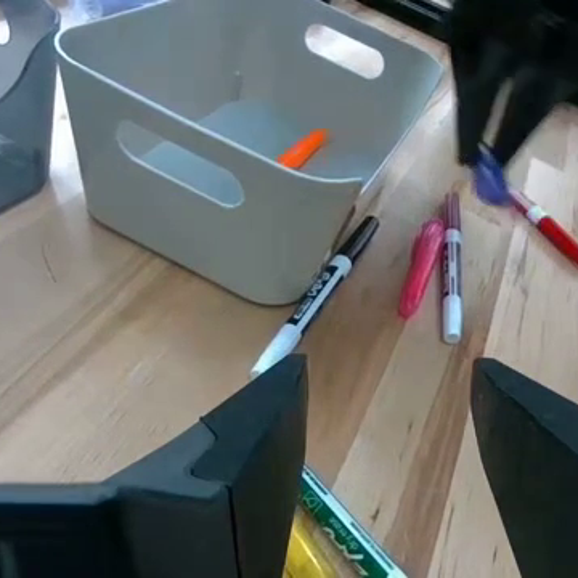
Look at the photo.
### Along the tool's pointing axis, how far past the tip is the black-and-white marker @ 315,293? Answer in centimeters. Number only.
16.1

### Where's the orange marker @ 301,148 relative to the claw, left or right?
left

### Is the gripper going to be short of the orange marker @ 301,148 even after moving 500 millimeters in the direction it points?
no

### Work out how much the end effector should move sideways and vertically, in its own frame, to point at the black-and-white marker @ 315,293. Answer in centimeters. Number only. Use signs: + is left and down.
(+3.0, +3.9)

